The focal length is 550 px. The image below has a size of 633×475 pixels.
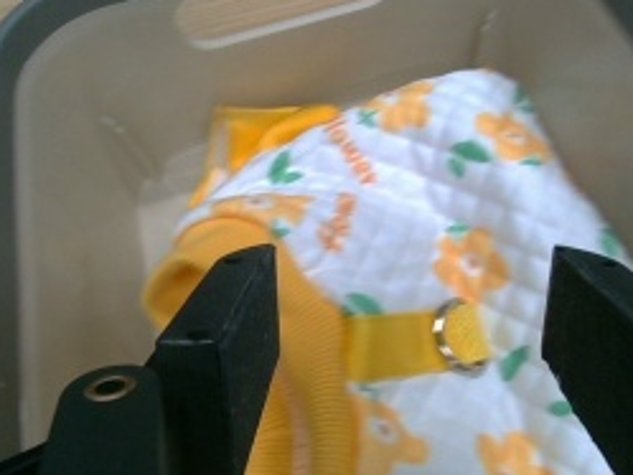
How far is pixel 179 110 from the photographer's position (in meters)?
0.23

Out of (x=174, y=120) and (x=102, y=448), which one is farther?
(x=174, y=120)

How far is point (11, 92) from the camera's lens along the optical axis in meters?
0.17

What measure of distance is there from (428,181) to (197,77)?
0.324 ft

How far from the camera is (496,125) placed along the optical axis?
7.56 inches

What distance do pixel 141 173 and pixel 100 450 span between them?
0.637ft

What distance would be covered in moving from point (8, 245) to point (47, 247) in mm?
16

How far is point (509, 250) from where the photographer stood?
180 mm

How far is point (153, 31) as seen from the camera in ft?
0.66

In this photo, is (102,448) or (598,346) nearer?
(102,448)

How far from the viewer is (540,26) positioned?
0.666 feet

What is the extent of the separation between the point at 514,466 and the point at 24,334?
5.44 inches

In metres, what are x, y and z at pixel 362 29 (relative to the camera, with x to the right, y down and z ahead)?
(0.019, -0.083, 0.223)

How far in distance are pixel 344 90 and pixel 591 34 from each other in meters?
0.10

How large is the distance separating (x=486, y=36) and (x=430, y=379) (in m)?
0.14

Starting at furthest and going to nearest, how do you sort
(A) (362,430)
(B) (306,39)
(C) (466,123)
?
(B) (306,39) > (C) (466,123) > (A) (362,430)

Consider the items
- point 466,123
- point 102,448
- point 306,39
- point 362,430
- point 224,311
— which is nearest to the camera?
point 102,448

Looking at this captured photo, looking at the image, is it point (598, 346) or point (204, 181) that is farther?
point (204, 181)

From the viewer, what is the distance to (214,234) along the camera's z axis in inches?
6.75

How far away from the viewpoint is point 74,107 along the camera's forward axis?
0.20 metres

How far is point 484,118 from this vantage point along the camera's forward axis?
19.3 centimetres

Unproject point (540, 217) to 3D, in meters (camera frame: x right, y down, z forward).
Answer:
(0.073, -0.007, 0.176)

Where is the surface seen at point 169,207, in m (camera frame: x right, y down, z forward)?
(-0.062, -0.013, 0.240)
